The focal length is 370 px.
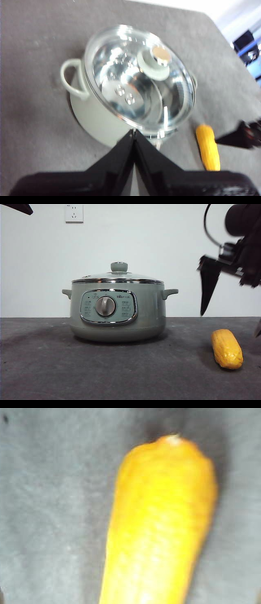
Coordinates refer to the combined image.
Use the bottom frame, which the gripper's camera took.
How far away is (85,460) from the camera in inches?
7.87

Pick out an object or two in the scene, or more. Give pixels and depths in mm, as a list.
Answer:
- cob [151,568]: 158 mm

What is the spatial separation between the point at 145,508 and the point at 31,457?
8.9cm

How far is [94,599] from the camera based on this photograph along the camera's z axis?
21.1cm

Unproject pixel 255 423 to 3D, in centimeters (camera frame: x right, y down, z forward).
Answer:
(5.7, -3.8, 16.9)

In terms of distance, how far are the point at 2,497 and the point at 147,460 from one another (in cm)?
10.8

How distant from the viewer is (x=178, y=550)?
0.512 ft

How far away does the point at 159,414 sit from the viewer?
0.600 feet

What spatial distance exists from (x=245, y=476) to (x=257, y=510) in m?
0.017

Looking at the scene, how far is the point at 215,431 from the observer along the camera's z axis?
175 mm

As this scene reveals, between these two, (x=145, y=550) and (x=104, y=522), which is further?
(x=104, y=522)

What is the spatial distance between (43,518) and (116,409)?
7.5 cm

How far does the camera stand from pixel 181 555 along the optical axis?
15.8 centimetres

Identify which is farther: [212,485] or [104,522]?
[104,522]

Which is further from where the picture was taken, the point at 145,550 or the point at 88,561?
the point at 88,561

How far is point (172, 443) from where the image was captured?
0.510 ft

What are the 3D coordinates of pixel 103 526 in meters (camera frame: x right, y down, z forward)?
(-0.015, 0.011, 0.202)

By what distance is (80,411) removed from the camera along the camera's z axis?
0.197 metres
